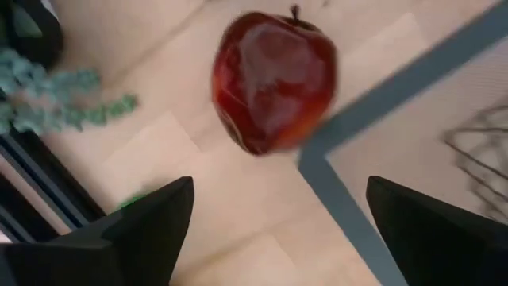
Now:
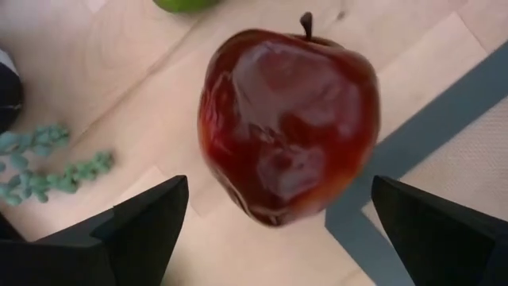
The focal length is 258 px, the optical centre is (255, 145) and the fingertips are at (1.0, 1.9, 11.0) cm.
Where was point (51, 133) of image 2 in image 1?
[90, 76]
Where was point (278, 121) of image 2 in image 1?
[268, 79]
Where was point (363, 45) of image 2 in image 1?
[339, 29]
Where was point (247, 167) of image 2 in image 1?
[245, 110]
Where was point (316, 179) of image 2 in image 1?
[289, 122]
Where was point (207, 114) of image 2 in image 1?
[221, 69]
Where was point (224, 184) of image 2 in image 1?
[226, 124]
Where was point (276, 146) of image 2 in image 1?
[266, 97]
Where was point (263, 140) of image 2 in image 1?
[258, 91]
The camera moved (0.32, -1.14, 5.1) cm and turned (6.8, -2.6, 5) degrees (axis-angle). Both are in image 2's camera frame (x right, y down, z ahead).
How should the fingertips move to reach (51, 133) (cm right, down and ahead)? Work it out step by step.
Same point in image 1: (90, 76)
Lens distortion: small
Without the rotation = (90, 76) rotated by (-6.8, 2.6, -5) degrees = (105, 123)
Shift in x = 105 - 51 = 54 px
Pixels from centre = 105 - 255 = -150 px
Depth = (focal length * move right - pixels from centre * move ahead) / shift = (258 * 0.32 - (-150) * 5.1) / 54 = (82.56 - (-765)) / 54 = 847.56 / 54 = 15.7 cm
Right of the camera: about -12.6 cm
Down from the camera: about -0.7 cm
Offset = (right, down, depth) - fingertips = (-12.6, -0.7, 15.7) - (1.0, 1.9, 11.0) = (-13.6, -2.6, 4.7) cm
Between the fingers? no
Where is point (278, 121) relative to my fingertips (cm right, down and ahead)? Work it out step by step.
Same point in image 1: (268, 79)
Lens distortion: small
Without the rotation = (268, 79) rotated by (-6.8, 2.6, -5) degrees = (275, 109)
Shift in y = 109 - 121 = -12 px
Pixels from centre = 109 - 145 = -36 px
Depth = (focal length * move down - pixels from centre * move ahead) / shift = (258 * (-1.14) - (-36) * 5.1) / (-12) = (-294.12 - (-183.6)) / (-12) = -110.52 / (-12) = 9.2 cm
Right of the camera = (x - centre x) * depth / focal length = (278 - 255) * 9.2 / 258 = 0.8 cm
Down from the camera = (y - centre y) * depth / focal length = (121 - 145) * 9.2 / 258 = -0.9 cm
Offset = (right, down, depth) - fingertips = (0.8, -0.9, 9.2) - (1.0, 1.9, 11.0) = (-0.2, -2.8, -1.8) cm
Between the fingers? no
